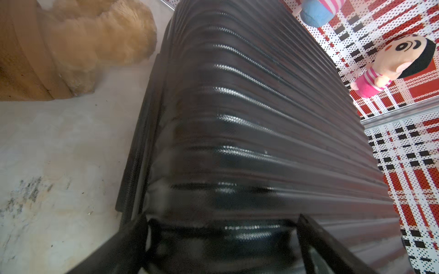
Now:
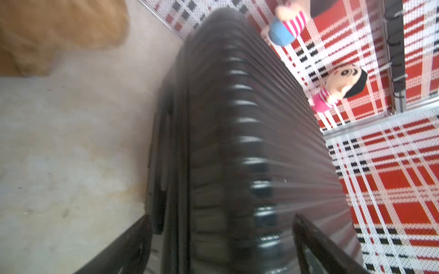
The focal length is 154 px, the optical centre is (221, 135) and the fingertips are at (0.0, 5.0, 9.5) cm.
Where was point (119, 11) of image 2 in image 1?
[147, 23]
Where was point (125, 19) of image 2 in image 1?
[152, 30]
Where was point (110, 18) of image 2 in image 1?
[138, 31]
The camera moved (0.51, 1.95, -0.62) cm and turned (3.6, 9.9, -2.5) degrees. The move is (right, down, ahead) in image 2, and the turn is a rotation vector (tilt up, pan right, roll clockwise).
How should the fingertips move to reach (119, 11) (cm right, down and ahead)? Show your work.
Same point in image 1: (147, 23)
Lens distortion: small
Corrected for the turn = (147, 23) rotated by (-3.6, -9.9, 2.5) degrees = (121, 23)
Shift in y = 23 - 11 = 12 px
Pixels from centre = 23 - 135 = -112 px
Depth = (focal length * move down - pixels from centre * move ahead) / shift = (154 * 1.95 - (-112) * (-0.62)) / 12 = (300.3 - 69.44) / 12 = 230.86 / 12 = 19.2 cm
Right of the camera: about -12.7 cm
Down from the camera: about -14.5 cm
Offset = (right, down, depth) - fingertips = (-12.7, -14.5, 19.2) - (0.0, 5.0, 9.5) = (-12.7, -19.5, 9.7) cm
Between the fingers? no
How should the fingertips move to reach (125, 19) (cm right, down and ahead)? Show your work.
Same point in image 1: (152, 30)
Lens distortion: small, but non-square pixels can throw off triangulation
Estimated depth: about 20.5 cm
Right of the camera: about -12.8 cm
Down from the camera: about -14.4 cm
Offset = (right, down, depth) - fingertips = (-12.8, -14.4, 20.5) - (0.0, 5.0, 9.5) = (-12.8, -19.4, 11.0) cm
Between the fingers? no
